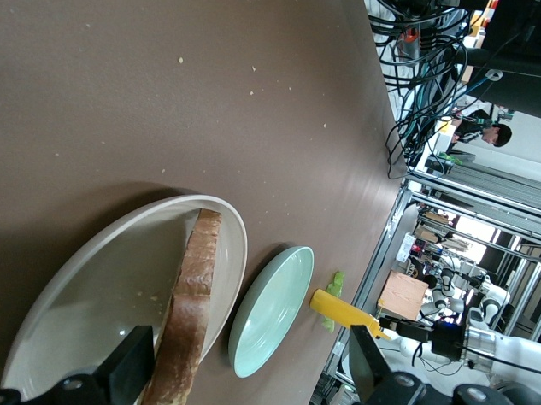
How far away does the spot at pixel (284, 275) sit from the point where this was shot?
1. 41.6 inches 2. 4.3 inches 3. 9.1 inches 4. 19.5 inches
4
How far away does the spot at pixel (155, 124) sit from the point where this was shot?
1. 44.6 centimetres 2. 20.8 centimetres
2
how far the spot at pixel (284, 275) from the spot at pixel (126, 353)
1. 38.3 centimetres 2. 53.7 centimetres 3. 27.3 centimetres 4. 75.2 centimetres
1
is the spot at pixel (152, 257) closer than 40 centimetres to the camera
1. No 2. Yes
2
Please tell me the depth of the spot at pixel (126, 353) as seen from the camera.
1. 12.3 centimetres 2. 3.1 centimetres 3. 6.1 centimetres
1
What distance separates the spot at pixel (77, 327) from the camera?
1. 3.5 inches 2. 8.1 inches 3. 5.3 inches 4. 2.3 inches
2
